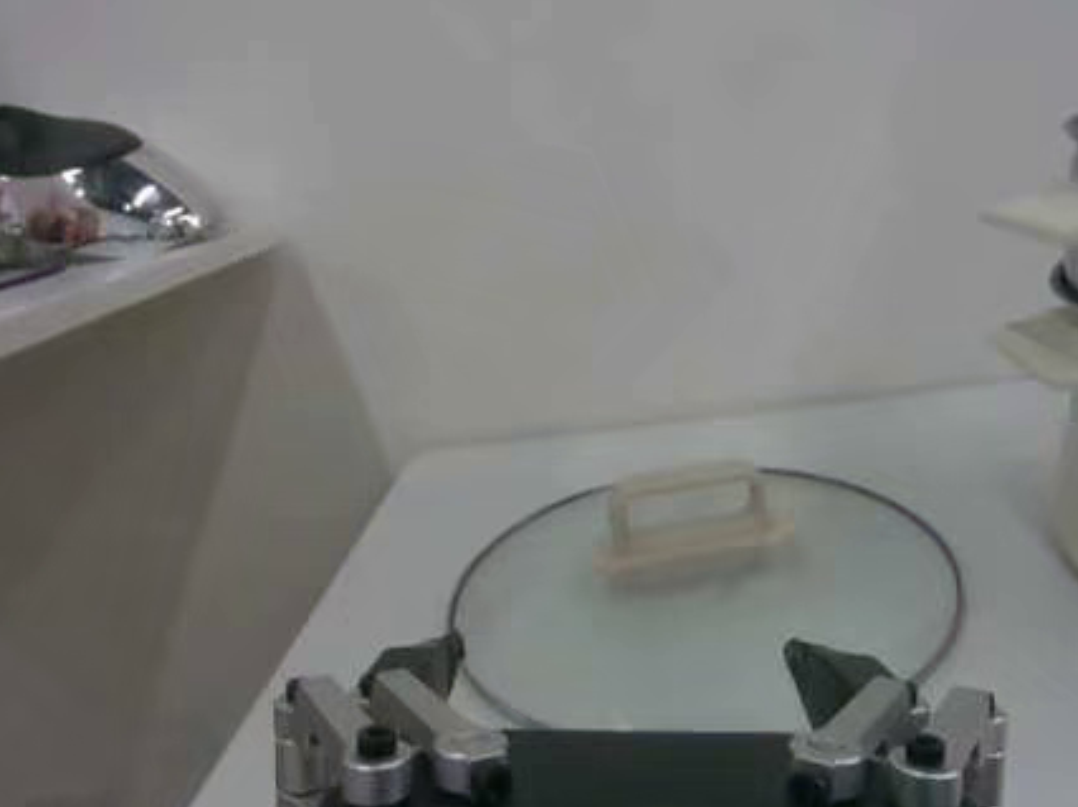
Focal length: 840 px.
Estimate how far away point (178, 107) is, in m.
0.63
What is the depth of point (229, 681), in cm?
83.0
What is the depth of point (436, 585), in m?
0.51
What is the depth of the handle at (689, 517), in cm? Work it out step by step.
Physical size ≈ 5.0 cm
Endpoints: (681, 469), (696, 559)
Size in the image = √((696 − 681)² + (559 − 469)²) = 91 px
Distance from the camera = focal length × physical size / size in the image = 840 × 5.0 / 91 = 46.2 cm
